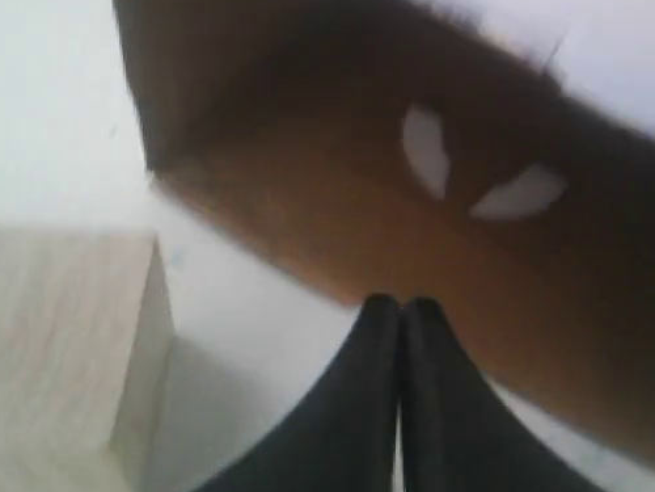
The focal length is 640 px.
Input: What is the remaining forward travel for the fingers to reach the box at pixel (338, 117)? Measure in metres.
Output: It's 0.207 m.
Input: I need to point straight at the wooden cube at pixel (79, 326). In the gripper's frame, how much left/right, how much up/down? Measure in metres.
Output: The gripper should go 0.085 m left and 0.026 m down.
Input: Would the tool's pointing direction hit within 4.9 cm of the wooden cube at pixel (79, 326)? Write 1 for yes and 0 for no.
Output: 0
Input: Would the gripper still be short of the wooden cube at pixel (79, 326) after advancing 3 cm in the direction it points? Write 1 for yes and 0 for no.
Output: 1
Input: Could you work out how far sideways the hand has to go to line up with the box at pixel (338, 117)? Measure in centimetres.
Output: About 2.8 cm left, I think.
